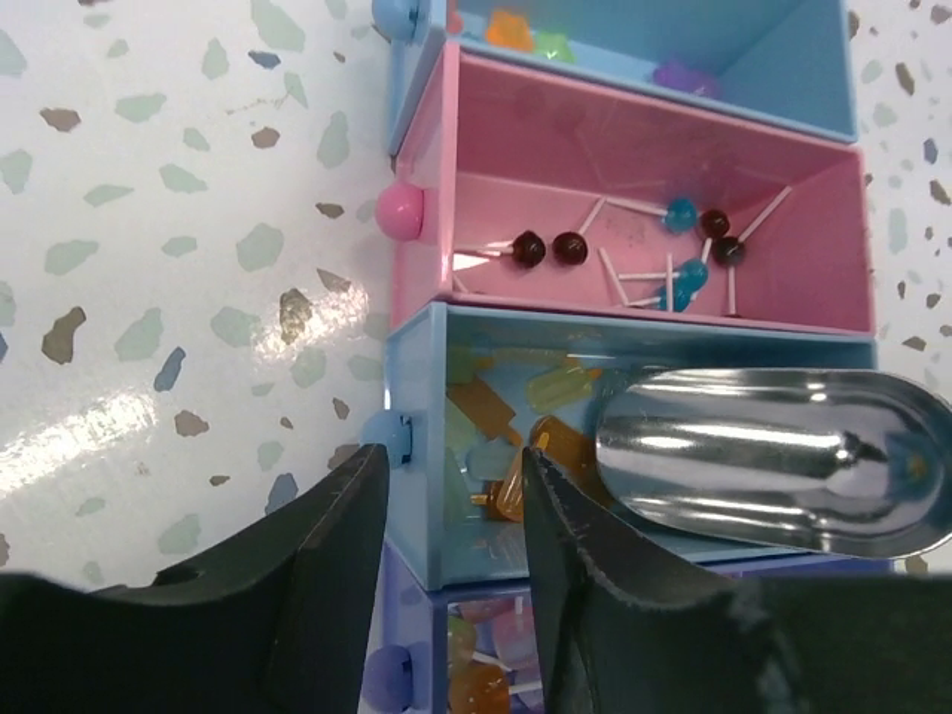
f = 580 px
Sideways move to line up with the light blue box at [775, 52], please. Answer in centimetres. 13.9 cm to the right to line up with the light blue box at [775, 52].
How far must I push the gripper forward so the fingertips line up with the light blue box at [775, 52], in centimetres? Approximately 19.1 cm.
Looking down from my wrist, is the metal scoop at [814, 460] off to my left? No
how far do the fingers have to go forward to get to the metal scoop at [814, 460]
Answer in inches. About 0.9 in along the axis.
